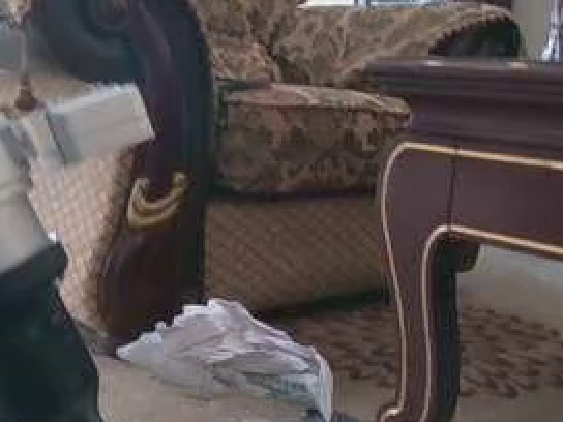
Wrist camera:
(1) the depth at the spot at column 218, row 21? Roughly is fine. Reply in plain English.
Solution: It's roughly 1882 millimetres from the lens.
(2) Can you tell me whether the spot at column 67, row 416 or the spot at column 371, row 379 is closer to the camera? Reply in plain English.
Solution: The spot at column 67, row 416 is nearer the lens.
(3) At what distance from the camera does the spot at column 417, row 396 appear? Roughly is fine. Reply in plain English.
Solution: Roughly 1036 millimetres from the viewpoint.
